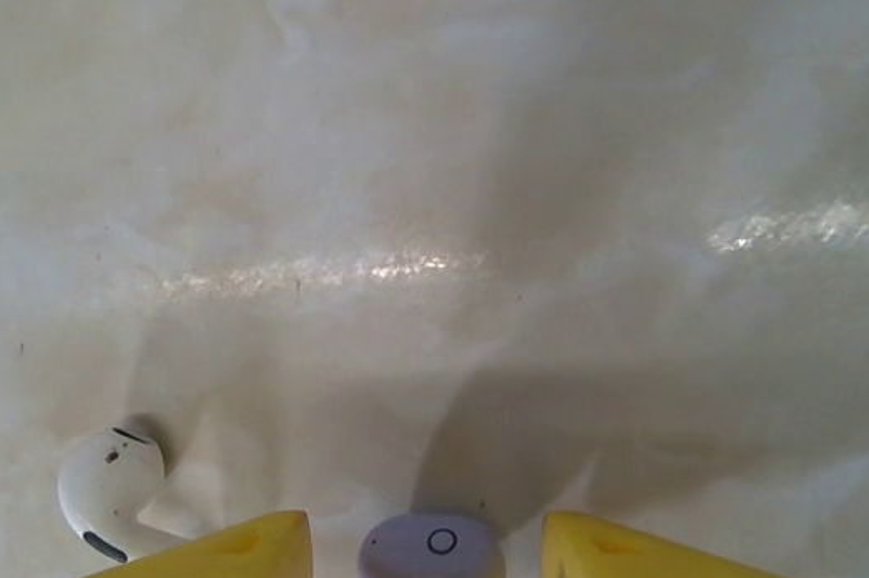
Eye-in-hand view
Sweeping across the picture rightward, which of the whitish earbud at (431, 568) or the white earbud at (113, 474) gets touched last?
the whitish earbud
Looking at this photo, which side of the whitish earbud at (431, 568) holds the white earbud at (113, 474), left or right?
left
